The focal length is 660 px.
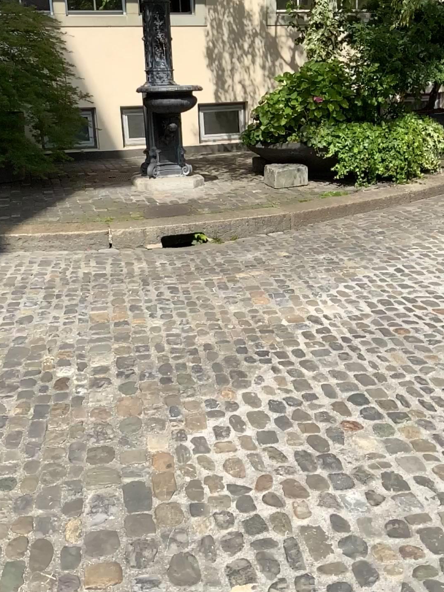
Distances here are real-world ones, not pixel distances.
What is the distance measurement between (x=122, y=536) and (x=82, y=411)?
31.5 inches

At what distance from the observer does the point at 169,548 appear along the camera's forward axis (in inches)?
75.3

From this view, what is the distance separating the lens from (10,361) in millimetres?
3161

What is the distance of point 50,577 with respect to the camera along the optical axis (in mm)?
1820

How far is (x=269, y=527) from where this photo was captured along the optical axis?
6.53 ft

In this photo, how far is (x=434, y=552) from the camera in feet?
6.16

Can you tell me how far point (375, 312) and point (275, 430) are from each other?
1.41 meters

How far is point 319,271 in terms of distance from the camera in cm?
453

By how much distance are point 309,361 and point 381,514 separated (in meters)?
1.10

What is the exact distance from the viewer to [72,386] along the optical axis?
9.47ft

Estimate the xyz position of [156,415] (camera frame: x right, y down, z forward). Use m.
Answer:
(-0.26, 0.47, 2.65)

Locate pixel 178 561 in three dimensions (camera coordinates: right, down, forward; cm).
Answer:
(-12, 74, 186)

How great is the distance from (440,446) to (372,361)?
28.2 inches

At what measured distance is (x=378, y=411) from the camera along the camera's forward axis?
2610 millimetres

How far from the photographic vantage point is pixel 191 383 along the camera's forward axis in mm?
2903

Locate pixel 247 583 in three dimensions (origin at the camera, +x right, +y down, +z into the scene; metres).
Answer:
(0.07, 0.76, 1.78)
